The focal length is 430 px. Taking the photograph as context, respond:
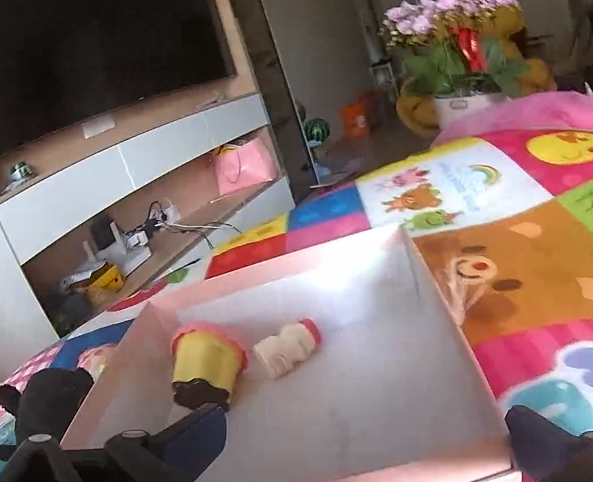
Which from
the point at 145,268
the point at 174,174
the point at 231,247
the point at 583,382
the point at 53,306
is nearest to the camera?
the point at 583,382

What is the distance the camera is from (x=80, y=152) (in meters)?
1.510

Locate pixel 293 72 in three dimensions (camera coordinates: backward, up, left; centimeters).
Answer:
(-345.9, 142.8, 5.9)

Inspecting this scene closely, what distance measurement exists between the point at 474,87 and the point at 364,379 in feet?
3.529

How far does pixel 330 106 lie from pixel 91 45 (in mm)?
2807

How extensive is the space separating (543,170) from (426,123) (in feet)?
4.764

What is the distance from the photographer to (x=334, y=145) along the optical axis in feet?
12.587

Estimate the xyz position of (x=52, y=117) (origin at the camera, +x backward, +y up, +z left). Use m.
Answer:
(-1.342, 0.473, 0.895)

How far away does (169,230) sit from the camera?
1.986 metres

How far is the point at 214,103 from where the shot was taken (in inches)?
80.27

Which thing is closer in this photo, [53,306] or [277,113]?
[53,306]

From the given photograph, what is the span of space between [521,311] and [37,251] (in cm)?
131.8

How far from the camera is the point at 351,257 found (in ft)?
0.954

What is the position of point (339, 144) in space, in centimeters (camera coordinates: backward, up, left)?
(-381.7, 87.4, -36.8)

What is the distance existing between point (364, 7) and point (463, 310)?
585.4cm

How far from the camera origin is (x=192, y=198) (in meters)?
2.224

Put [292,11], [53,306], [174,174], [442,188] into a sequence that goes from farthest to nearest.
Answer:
[292,11] > [174,174] > [53,306] > [442,188]

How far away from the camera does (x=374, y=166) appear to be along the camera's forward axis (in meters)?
2.856

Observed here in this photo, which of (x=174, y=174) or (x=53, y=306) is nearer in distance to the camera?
(x=53, y=306)

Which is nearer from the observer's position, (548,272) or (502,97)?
(548,272)

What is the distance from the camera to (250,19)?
238.6 cm

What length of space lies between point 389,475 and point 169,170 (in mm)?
1762

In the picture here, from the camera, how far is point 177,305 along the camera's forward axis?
0.288 meters
